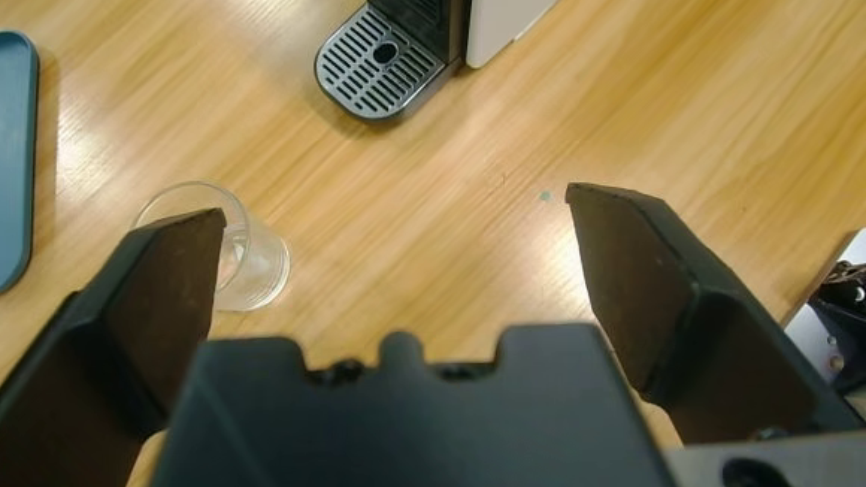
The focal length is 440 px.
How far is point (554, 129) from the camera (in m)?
0.334
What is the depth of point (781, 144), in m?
0.316
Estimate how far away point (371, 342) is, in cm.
31.0
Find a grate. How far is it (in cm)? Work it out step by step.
Pixel: (374, 69)
Edges: (343, 105), (402, 33)
Apparent size = sqrt((402 - 343)**2 + (105 - 33)**2) = 93 px
Physical size ~ 7.2 cm
Distance from the camera = focal length * physical size / apparent size = 440 * 7.2 / 93 = 34.1 cm
